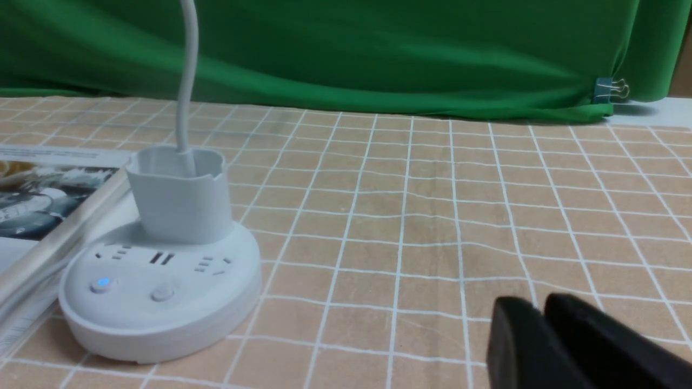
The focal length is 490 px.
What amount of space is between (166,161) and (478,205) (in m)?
0.259

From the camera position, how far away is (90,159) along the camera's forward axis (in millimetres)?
471

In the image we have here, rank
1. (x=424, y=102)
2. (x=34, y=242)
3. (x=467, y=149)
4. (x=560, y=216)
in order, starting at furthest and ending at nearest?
1. (x=424, y=102)
2. (x=467, y=149)
3. (x=560, y=216)
4. (x=34, y=242)

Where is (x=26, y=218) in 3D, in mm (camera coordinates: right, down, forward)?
(-255, 11, 381)

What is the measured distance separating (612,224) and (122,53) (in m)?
0.590

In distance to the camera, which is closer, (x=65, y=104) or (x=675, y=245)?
(x=675, y=245)

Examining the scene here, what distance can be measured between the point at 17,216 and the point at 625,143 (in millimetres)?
575

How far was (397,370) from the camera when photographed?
0.954ft

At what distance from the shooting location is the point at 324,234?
40.4cm

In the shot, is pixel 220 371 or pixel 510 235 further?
pixel 510 235

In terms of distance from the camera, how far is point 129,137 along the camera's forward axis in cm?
56.6

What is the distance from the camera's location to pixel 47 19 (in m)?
0.603

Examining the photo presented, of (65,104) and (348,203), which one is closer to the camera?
(348,203)

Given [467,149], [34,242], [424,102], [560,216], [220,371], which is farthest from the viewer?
[424,102]

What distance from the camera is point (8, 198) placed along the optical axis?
1.336ft

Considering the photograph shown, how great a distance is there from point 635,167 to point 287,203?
1.117 feet

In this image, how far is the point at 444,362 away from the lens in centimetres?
29.5

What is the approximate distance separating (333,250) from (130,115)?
1.254ft

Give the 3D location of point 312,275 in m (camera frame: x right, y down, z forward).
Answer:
(-0.033, 0.054, 0.362)

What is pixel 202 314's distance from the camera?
0.303 metres

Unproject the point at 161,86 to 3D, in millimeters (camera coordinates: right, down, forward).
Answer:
(-257, -154, 650)

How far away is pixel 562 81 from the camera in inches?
22.35

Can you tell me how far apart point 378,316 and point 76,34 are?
54.3 cm
